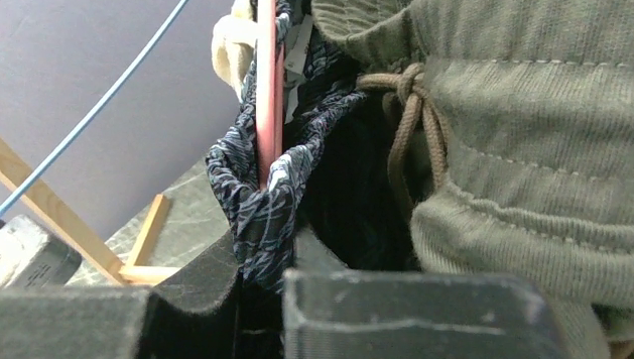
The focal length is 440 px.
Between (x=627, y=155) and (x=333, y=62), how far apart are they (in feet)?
0.345

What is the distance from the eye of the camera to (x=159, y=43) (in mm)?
584

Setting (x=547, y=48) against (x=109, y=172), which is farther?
(x=109, y=172)

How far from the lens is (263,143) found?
4.44 inches

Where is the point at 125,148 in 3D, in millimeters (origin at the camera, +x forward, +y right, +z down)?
(610, -274, -44)

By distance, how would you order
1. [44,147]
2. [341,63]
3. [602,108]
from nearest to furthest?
[602,108]
[341,63]
[44,147]

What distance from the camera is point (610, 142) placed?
79 mm

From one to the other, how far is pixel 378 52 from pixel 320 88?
2.5 centimetres

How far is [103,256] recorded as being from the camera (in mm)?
504

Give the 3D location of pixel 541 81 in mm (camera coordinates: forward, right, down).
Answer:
(82, 41, -18)

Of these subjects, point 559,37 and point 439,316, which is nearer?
point 439,316

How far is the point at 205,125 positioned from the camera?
700mm

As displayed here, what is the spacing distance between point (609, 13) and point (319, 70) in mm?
100

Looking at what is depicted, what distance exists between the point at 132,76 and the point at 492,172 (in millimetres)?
577

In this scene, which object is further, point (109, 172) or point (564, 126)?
point (109, 172)

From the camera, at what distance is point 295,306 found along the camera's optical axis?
0.033 metres

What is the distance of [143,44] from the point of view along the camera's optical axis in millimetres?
568

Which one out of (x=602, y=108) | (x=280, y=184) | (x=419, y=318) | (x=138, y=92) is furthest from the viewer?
(x=138, y=92)

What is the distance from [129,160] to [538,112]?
626mm

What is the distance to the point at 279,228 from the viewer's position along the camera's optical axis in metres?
0.096

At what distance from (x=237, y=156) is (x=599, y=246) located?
0.259ft

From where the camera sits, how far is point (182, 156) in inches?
27.17

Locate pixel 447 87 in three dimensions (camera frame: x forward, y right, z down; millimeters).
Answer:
(99, 29, -21)
